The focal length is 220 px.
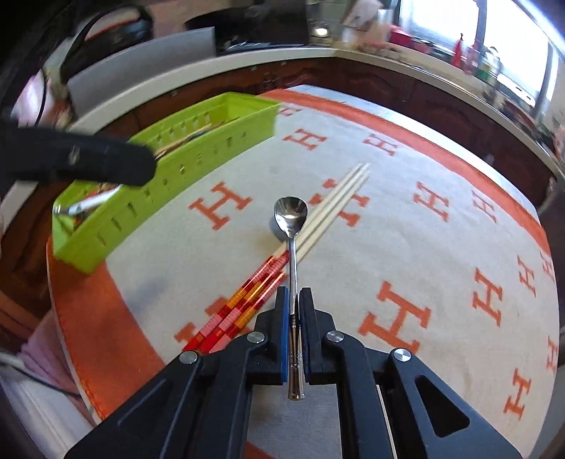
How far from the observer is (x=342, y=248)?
0.535 ft

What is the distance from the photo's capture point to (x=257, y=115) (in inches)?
8.49

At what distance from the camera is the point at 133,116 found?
0.276 meters

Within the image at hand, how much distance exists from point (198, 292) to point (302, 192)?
0.409 ft

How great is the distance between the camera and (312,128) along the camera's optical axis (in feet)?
0.922

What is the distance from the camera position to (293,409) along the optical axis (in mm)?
97

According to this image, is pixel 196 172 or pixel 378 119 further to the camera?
pixel 378 119

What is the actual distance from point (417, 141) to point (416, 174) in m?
0.116

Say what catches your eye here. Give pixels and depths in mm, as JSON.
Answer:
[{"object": "small metal spoon", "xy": [290, 213], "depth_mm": 170}]

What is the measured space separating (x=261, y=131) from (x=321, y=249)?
0.562 ft

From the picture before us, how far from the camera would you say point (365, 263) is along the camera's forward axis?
0.509 feet

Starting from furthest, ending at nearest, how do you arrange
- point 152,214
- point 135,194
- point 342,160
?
point 342,160 → point 152,214 → point 135,194

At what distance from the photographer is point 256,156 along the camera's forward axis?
0.233 metres

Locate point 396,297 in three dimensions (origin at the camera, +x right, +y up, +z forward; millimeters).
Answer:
(75, -39, 139)

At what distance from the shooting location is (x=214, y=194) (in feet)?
0.639

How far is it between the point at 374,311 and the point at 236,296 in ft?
0.304

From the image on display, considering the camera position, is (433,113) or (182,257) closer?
(182,257)

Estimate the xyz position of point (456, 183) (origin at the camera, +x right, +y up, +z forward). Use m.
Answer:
(0.229, 0.082, 0.229)
